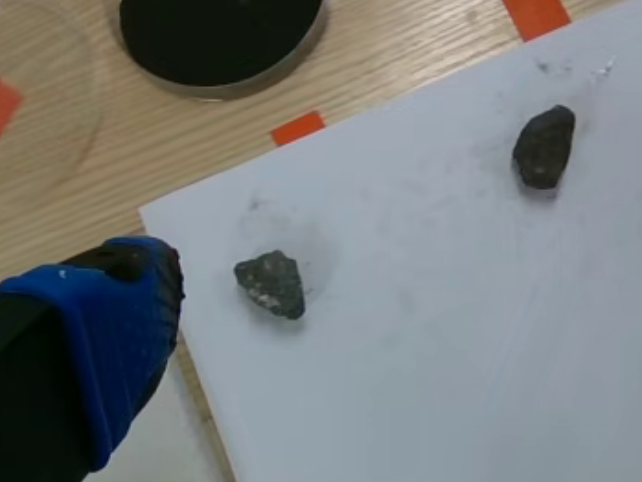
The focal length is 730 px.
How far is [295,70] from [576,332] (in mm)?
143

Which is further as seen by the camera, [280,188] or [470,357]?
[280,188]

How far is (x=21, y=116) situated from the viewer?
0.295 m

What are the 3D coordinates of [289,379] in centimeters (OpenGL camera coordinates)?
(-1.1, -4.9, -25.6)

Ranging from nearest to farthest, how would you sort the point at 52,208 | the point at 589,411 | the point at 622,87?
1. the point at 589,411
2. the point at 622,87
3. the point at 52,208

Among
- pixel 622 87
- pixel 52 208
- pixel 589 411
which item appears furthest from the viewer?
pixel 52 208

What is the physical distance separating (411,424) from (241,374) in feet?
0.205

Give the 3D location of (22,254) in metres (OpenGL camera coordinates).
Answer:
(-0.113, -0.005, -0.282)

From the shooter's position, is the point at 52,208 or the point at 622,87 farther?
the point at 52,208

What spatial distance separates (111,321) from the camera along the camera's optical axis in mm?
97

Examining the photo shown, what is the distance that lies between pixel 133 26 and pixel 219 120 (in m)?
0.053

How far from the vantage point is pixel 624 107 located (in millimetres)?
262

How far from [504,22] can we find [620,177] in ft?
0.242

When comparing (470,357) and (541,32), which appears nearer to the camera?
(470,357)

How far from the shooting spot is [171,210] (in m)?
0.277

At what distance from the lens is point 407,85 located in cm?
27.5

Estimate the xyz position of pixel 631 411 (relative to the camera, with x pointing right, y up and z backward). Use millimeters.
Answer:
(106, -58, -238)

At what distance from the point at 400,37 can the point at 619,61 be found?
82mm

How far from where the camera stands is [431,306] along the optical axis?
25.6cm

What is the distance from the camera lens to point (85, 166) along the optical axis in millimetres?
286

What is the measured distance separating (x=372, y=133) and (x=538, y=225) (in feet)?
0.229

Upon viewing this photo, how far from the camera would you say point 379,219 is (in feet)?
0.869

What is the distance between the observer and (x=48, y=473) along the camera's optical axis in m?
0.089
